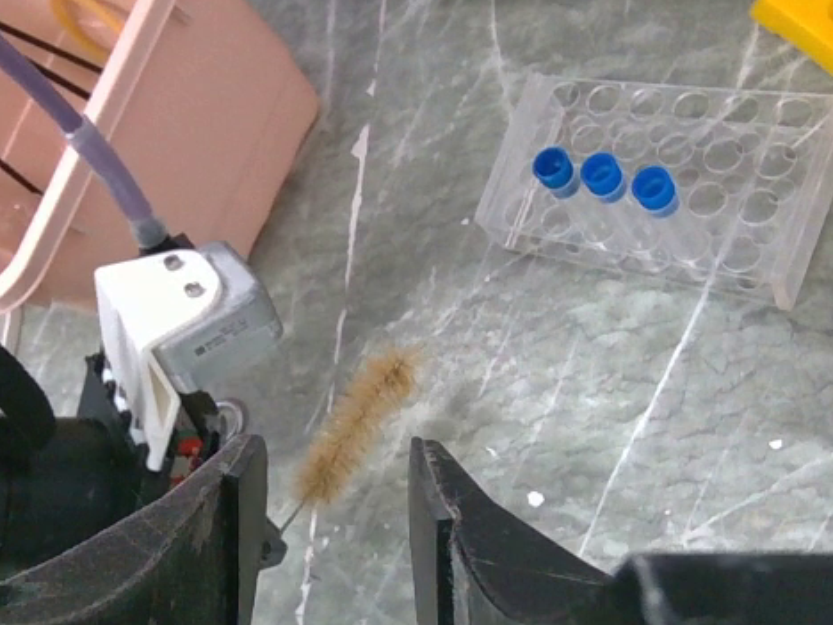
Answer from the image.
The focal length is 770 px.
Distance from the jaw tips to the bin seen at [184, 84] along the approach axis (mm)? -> 256mm.
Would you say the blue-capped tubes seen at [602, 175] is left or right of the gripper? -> Right.
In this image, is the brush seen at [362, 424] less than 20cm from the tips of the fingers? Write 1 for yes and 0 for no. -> 0
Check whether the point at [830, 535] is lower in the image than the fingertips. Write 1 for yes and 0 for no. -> 1.
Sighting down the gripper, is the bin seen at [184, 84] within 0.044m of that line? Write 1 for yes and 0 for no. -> 0
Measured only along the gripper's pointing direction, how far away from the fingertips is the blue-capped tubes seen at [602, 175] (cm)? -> 14.4cm.
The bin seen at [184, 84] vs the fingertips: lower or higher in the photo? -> Higher.
